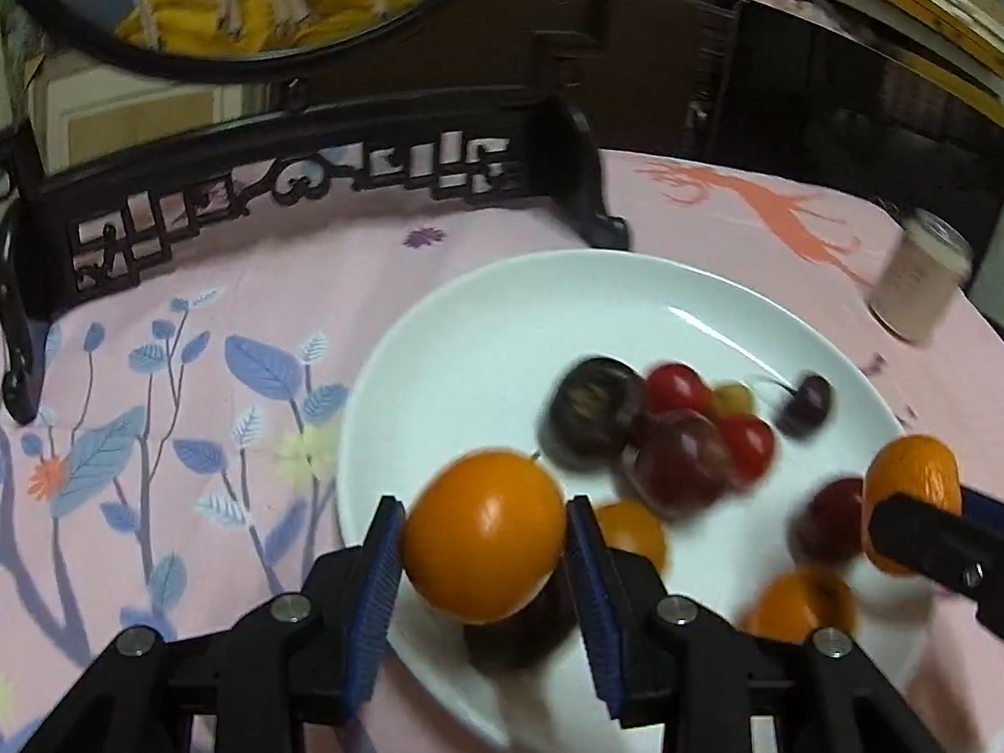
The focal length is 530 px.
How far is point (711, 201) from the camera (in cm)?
41.9
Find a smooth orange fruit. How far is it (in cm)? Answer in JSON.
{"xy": [488, 525], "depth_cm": 10.3}
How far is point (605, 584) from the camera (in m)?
0.087
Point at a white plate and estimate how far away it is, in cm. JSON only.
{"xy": [464, 373], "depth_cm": 23.2}
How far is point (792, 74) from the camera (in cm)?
78.7
